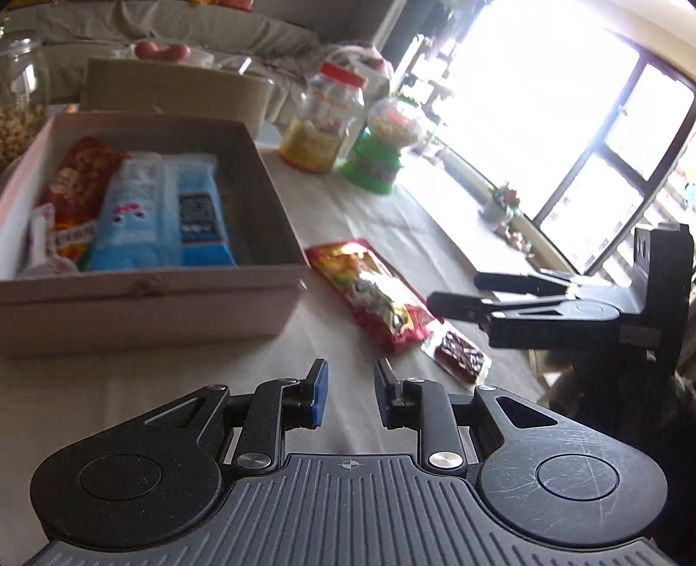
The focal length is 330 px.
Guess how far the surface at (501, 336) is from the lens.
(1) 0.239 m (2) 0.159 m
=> 2
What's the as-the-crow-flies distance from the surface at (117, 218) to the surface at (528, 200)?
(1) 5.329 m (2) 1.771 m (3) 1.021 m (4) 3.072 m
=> 4
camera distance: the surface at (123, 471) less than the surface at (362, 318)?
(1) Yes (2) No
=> 1
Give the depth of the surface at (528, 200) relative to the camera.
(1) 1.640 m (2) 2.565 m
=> 2
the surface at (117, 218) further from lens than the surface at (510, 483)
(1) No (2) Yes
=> 2
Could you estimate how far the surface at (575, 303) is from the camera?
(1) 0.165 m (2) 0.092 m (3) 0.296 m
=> 1
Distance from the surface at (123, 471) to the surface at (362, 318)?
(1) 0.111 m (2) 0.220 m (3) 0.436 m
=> 2
